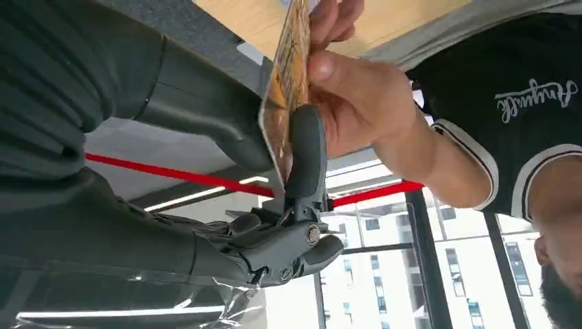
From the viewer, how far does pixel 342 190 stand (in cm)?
451.3

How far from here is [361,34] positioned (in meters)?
0.526

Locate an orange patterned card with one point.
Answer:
(281, 103)

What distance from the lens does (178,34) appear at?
1.495m
